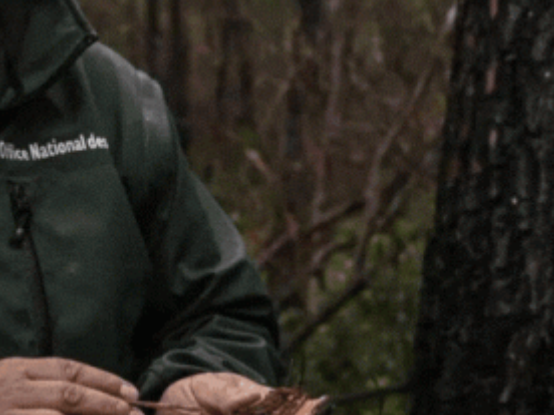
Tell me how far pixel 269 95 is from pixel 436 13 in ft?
16.6

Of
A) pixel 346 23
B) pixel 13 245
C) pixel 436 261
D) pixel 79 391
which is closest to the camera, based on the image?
pixel 79 391

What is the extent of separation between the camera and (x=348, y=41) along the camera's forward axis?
5.87 m

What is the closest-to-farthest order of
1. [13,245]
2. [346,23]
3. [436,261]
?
[13,245]
[436,261]
[346,23]

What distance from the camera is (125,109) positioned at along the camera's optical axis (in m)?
2.19

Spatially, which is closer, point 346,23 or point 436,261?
point 436,261

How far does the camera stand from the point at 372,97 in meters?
5.84

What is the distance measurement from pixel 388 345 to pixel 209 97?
11.9m

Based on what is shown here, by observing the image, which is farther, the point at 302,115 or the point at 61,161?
the point at 302,115

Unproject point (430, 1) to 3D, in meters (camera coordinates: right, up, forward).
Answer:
(0.79, 1.05, 6.18)

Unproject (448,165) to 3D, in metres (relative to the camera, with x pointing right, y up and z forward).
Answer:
(0.41, 0.10, 2.86)

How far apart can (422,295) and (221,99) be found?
25.6 feet

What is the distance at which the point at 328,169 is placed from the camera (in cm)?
560

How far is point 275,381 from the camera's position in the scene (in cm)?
221

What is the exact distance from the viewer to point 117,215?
2.01 meters

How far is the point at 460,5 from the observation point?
9.44 feet

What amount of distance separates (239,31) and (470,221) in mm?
6429

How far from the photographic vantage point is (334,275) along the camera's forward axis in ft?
20.6

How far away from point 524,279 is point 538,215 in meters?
0.15

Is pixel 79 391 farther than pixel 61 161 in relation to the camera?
No

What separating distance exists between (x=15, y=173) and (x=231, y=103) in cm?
1277

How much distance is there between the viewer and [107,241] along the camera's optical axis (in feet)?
6.50

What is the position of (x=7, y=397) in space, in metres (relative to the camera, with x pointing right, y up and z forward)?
(-0.33, -0.24, 1.55)
